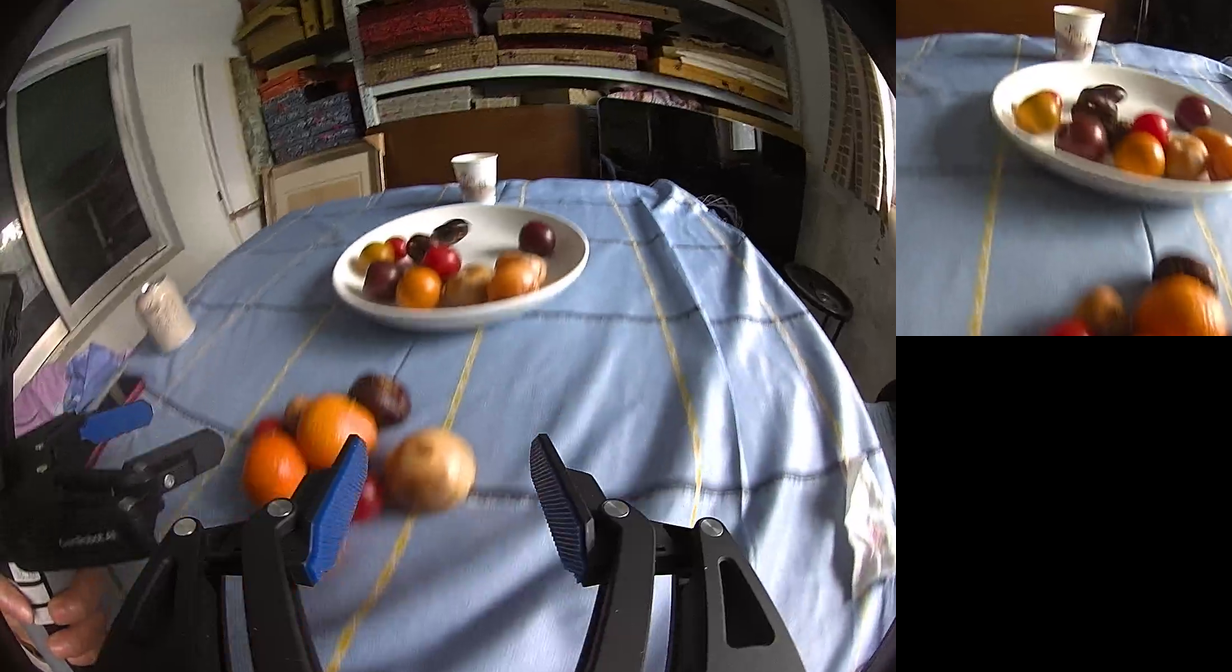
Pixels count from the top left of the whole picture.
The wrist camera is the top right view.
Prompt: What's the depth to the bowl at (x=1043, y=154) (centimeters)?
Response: 27.0 cm.

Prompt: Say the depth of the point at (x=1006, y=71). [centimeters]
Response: 51.6 cm.

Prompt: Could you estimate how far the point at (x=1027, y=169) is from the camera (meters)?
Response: 0.309 m.

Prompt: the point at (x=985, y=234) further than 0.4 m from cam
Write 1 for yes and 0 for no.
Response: 0

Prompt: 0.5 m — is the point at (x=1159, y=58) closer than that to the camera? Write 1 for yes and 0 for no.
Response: 0

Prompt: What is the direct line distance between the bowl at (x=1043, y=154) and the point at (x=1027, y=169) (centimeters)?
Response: 4.3 cm.

